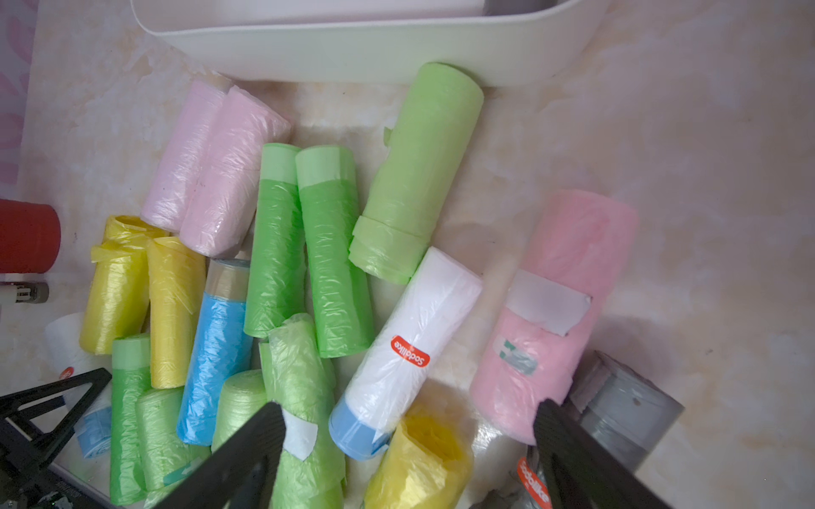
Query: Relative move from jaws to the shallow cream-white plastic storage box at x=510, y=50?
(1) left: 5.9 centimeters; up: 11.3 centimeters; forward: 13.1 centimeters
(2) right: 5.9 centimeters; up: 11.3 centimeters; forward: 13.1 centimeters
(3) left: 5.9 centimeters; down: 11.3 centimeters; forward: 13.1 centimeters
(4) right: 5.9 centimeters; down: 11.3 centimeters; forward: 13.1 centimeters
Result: (2) right: 5.9 centimeters; up: 11.3 centimeters; forward: 13.1 centimeters
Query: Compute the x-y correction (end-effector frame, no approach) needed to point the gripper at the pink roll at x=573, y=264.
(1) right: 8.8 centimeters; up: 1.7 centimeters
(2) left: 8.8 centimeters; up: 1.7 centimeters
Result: (1) right: 8.8 centimeters; up: 1.7 centimeters
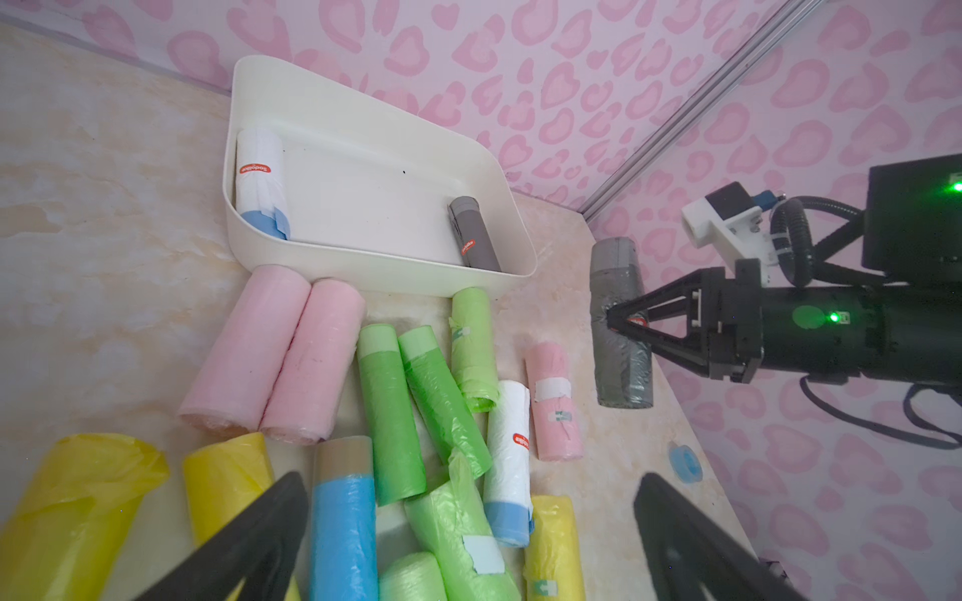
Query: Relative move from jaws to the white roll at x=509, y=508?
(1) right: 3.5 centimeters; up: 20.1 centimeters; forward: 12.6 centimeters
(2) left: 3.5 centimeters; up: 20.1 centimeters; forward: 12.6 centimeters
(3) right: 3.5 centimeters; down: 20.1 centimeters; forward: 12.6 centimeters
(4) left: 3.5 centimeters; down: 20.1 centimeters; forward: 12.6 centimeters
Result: (3) right: 3.5 centimeters; down: 20.1 centimeters; forward: 12.6 centimeters
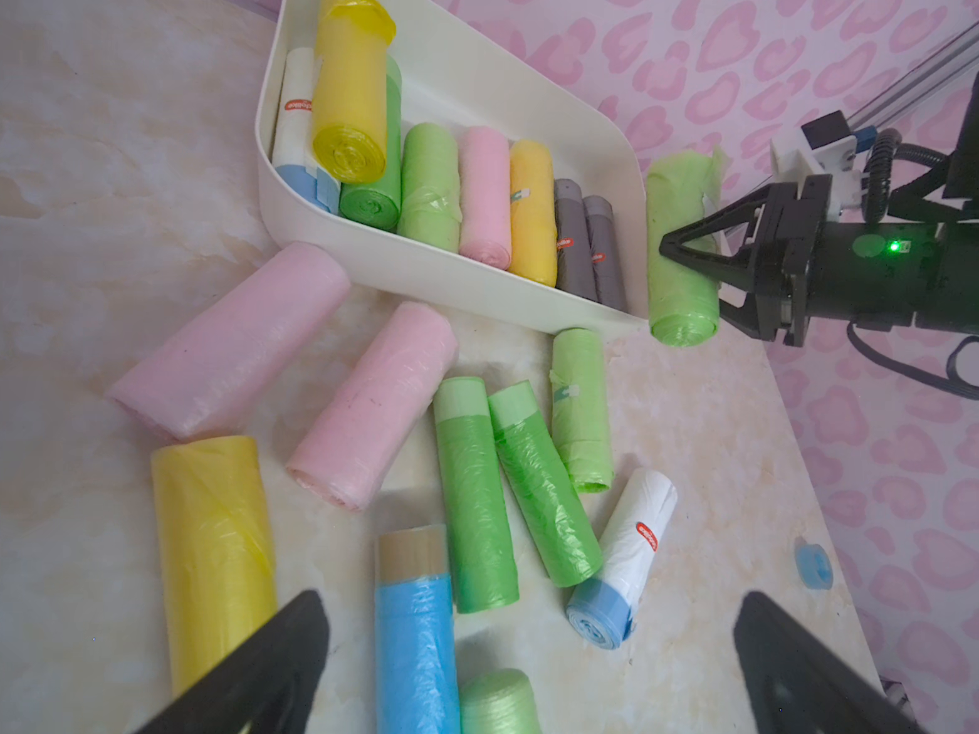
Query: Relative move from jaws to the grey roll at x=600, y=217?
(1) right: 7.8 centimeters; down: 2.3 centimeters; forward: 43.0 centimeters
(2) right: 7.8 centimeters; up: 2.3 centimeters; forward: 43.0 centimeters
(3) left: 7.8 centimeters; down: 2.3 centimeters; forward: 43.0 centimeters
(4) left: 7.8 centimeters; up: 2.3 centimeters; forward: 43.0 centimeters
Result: (2) right: 7.8 centimeters; up: 2.3 centimeters; forward: 43.0 centimeters
